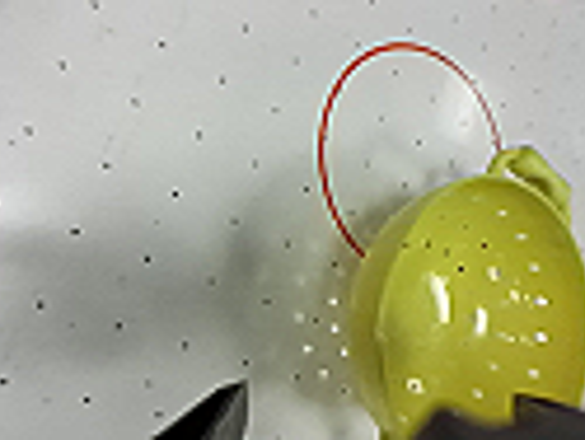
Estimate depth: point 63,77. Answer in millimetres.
152 millimetres

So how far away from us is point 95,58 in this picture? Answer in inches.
6.2 inches

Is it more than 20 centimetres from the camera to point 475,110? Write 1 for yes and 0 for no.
1

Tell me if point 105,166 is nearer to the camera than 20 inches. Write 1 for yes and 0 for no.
1

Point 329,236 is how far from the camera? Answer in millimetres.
197 millimetres

